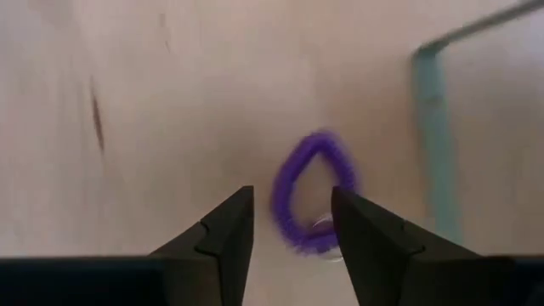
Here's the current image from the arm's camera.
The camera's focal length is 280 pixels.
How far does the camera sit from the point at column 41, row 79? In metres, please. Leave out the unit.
0.12

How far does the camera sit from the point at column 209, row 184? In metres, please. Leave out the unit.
0.13

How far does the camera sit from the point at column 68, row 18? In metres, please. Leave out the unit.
0.12

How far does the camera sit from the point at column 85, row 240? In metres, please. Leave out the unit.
0.12

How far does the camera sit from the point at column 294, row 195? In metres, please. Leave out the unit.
0.13

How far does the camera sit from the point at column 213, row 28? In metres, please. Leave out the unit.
0.13

